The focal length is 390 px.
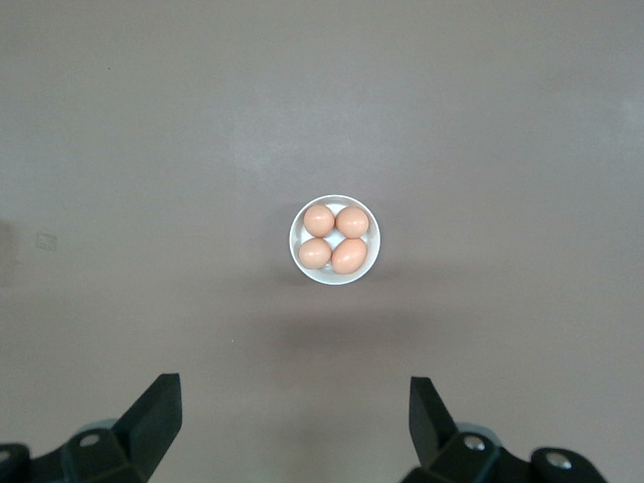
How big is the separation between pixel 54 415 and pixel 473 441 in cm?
70.1

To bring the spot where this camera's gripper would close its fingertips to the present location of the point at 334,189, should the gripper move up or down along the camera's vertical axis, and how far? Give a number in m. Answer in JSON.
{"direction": "up", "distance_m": 0.136}

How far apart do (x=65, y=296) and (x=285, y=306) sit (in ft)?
1.06

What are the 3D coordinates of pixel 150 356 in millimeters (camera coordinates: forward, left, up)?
(583, 262, -171)

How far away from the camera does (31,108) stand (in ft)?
1.76

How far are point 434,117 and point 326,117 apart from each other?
0.15m

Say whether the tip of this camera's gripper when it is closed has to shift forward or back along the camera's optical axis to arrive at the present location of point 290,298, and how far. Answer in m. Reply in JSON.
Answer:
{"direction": "forward", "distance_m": 0.410}

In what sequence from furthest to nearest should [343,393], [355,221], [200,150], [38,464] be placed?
[343,393] > [200,150] > [355,221] > [38,464]

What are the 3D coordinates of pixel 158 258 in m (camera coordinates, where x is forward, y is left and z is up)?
(0.564, 0.241, -0.022)

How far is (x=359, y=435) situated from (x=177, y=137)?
52.1 centimetres

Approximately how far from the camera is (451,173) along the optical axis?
0.55 meters

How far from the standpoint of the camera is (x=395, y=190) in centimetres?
55.6

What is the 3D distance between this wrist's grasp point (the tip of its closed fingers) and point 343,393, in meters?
0.46

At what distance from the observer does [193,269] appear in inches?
22.32

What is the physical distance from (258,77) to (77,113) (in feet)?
0.84

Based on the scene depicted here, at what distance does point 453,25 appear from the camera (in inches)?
20.78

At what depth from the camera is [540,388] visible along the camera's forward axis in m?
0.59

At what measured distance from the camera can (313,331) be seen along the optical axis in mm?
581

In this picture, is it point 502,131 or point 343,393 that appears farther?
point 343,393

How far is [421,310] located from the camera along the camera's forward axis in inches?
22.76

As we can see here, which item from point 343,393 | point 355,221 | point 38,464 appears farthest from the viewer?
point 343,393

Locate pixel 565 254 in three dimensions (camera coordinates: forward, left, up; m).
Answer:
(0.570, -0.354, -0.016)

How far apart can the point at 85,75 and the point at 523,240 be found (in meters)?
0.66

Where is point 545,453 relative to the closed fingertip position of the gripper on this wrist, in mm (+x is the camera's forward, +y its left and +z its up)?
(-64, -68, 5)

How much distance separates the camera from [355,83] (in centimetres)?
53.6

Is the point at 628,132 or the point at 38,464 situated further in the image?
the point at 628,132

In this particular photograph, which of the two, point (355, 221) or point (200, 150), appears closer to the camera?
point (355, 221)
